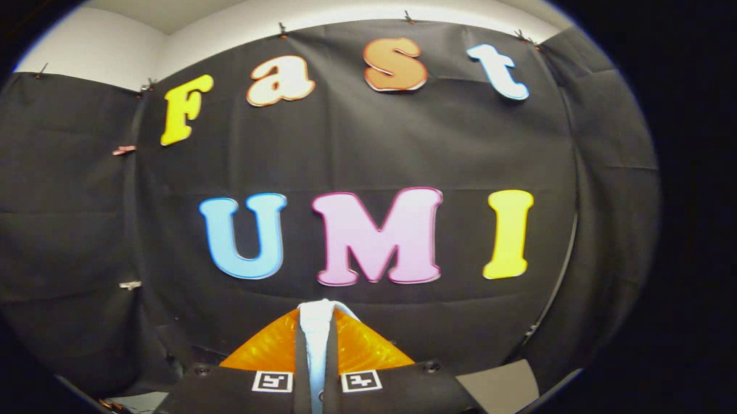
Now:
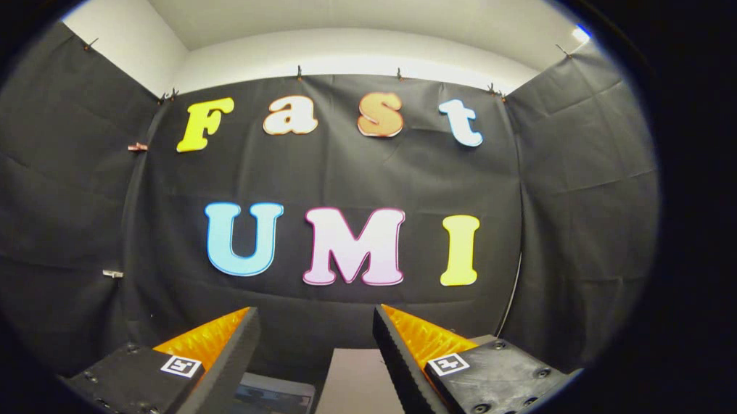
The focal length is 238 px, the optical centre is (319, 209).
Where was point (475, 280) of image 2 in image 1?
[524, 271]
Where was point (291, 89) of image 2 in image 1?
[276, 50]
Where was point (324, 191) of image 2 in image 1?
[333, 171]
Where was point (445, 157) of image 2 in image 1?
[486, 114]
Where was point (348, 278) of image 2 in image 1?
[372, 277]
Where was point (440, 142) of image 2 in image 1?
[477, 95]
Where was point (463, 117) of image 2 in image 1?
[499, 64]
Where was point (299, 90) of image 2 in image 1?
[285, 49]
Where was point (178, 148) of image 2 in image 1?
[163, 141]
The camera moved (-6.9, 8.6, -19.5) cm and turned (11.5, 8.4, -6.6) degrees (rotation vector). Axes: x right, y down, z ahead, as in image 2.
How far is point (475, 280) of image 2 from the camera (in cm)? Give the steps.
In image 1: (524, 271)
Lens distortion: too large to triangulate
Estimated depth ≈ 72.5 cm
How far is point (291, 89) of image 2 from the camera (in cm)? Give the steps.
In image 1: (276, 50)
Lens distortion: too large to triangulate
Estimated depth ≈ 100.0 cm
